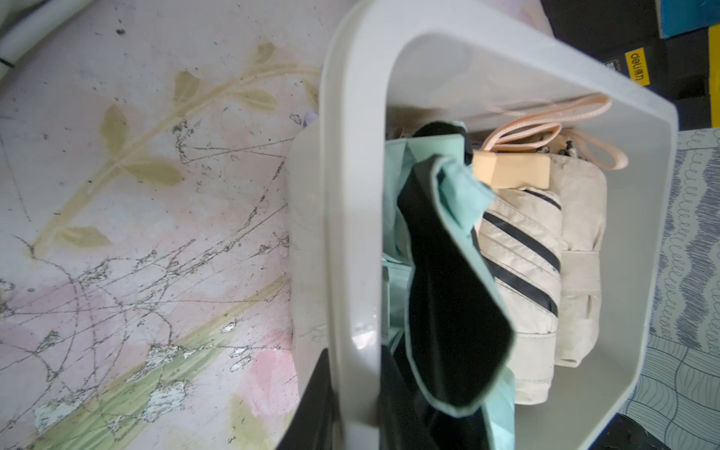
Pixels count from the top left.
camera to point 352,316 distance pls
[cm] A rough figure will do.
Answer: 7 cm
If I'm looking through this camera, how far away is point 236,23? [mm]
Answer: 169 mm
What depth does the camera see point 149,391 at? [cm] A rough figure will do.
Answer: 17 cm
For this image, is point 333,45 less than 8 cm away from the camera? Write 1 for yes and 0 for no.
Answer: 1
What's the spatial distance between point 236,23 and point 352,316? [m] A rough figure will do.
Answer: 0.19 m
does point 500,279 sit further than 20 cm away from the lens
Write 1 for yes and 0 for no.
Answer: 0
